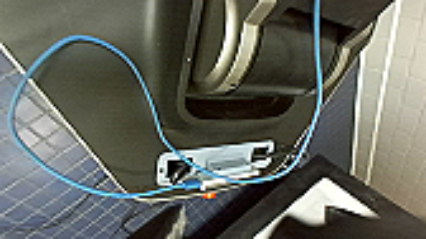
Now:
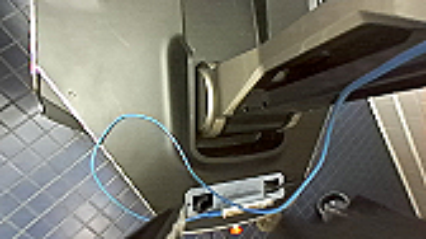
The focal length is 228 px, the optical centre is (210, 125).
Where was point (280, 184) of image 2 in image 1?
[268, 153]
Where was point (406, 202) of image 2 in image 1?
[348, 159]
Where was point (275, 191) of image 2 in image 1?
[260, 160]
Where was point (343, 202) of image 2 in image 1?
[305, 158]
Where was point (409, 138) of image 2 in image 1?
[379, 107]
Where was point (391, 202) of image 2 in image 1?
[337, 158]
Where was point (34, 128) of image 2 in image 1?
out of view
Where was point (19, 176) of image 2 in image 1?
out of view
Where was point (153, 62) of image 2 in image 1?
out of view
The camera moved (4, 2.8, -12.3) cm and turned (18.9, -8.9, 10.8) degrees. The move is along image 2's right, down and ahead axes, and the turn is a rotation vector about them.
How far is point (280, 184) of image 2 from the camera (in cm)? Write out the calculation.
Same point in image 1: (268, 153)
Lens distortion: small
Without the rotation = (268, 153) rotated by (-18.9, 8.9, -10.8) degrees = (328, 222)
Parallax in x = 328 - 280 = 48 px
Pixels from centre = 328 - 210 = 118 px
Depth = (focal length * move right - pixels from centre * move ahead) / parallax = (228 * 4 - 118 * (-12.3)) / 48 = (912 - (-1451.4)) / 48 = 2363.4 / 48 = 49.2 cm
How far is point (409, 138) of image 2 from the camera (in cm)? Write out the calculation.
Same point in image 1: (379, 107)
Lens distortion: small
Without the rotation = (379, 107) rotated by (-18.9, 8.9, -10.8) degrees = (442, 145)
Parallax in x = 442 - 409 = 33 px
Pixels from centre = 442 - 210 = 232 px
Depth = (focal length * move right - pixels from centre * move ahead) / parallax = (228 * 4 - 232 * (-12.3)) / 33 = (912 - (-2853.6)) / 33 = 3765.6 / 33 = 114.1 cm
